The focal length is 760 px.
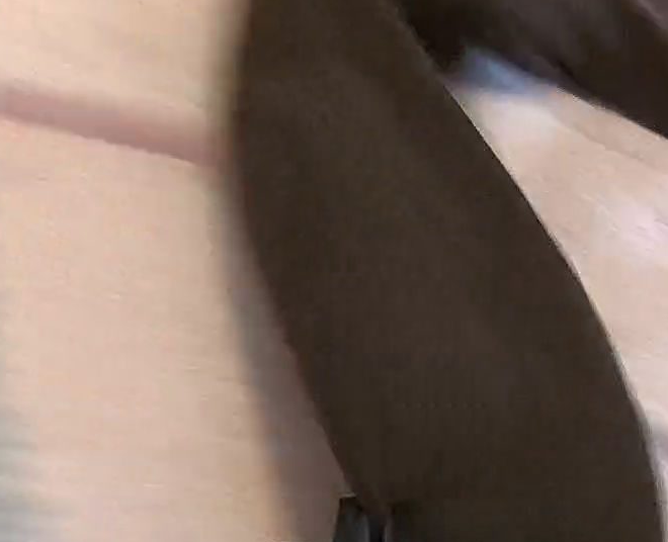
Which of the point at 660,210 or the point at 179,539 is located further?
the point at 660,210

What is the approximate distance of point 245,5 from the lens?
1.022 ft

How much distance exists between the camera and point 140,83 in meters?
0.291

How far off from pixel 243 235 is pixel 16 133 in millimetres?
100

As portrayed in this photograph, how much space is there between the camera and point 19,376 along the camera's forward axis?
9.17 inches

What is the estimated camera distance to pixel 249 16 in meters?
0.306

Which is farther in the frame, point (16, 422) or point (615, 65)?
point (615, 65)

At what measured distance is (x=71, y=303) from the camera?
24.7 cm

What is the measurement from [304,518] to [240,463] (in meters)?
0.026

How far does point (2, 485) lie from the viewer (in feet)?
0.714

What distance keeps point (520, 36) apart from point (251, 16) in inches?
4.52

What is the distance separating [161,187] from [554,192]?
0.487 ft

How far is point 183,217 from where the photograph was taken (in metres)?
0.267

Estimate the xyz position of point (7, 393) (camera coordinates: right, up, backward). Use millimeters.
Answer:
(-106, -37, -230)

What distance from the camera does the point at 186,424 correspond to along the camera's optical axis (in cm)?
23.5

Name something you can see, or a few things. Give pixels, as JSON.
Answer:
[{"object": "dark brown sleeve", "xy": [426, 257]}]

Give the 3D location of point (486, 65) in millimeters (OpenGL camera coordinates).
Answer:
(64, 90, -319)
